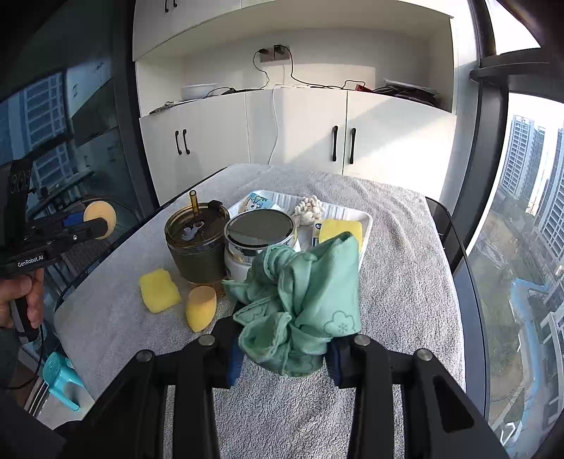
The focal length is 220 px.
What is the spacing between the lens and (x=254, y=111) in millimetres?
699

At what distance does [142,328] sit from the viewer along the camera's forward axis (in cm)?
24.3

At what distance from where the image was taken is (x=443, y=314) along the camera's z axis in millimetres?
242

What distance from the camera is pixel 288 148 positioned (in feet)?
2.45

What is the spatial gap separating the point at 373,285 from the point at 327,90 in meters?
0.62

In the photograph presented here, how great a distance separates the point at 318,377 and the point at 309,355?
0.15 m

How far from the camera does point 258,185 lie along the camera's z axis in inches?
23.25

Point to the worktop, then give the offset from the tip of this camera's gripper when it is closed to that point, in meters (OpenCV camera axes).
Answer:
[405,300], offset (0.177, 0.044, 0.142)

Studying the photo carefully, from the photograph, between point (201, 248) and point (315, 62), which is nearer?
point (201, 248)

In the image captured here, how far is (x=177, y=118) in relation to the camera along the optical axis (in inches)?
32.32

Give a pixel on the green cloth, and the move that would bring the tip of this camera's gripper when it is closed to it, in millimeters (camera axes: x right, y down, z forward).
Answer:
(300,307), offset (6, -12, -48)

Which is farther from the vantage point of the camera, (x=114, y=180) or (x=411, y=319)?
(x=114, y=180)

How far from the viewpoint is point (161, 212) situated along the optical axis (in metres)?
0.50

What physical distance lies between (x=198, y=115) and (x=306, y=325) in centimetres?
100.1

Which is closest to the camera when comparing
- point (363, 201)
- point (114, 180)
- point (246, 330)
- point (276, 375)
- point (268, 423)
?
point (246, 330)

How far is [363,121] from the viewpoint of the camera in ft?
1.92

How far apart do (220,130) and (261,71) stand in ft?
1.65

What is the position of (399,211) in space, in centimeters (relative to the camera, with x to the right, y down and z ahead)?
(28.6, -8.2, 47.0)

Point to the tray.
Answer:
[366,226]

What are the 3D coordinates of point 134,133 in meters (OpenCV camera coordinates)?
(-0.887, -0.667, 0.936)
